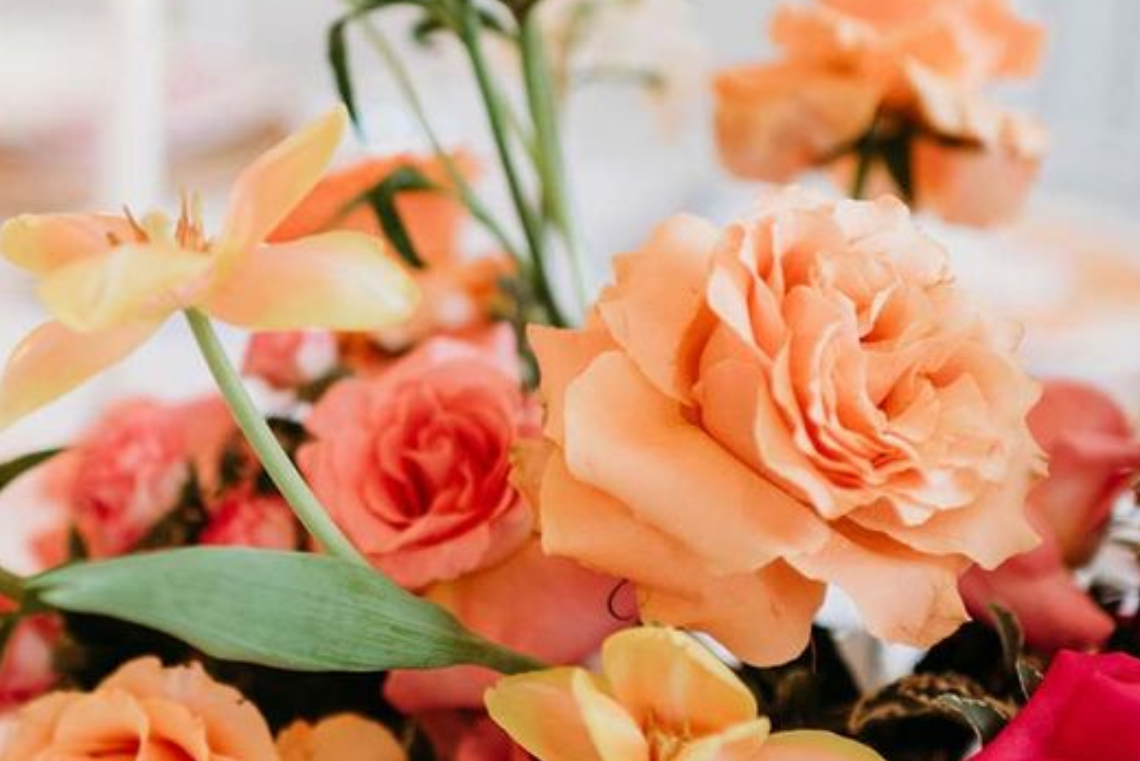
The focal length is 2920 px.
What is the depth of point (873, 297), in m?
0.649
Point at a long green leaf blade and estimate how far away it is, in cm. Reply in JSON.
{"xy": [275, 608], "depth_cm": 64.2}
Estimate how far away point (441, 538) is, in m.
0.715
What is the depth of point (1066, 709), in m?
0.631
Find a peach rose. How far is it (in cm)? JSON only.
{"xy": [785, 426], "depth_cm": 62.7}
